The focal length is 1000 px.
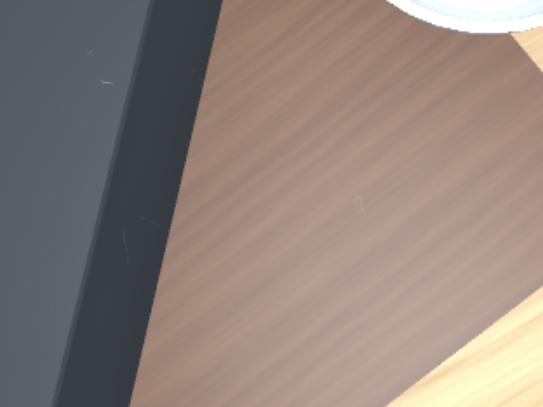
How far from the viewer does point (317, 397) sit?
0.888 feet

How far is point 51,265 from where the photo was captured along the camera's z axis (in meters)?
0.23

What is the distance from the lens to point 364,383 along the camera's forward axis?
0.27 meters

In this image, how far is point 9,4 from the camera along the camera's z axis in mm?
243

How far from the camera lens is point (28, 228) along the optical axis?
229 millimetres

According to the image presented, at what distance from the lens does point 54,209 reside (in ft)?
0.75

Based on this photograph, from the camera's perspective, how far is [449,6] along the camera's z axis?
0.929 ft
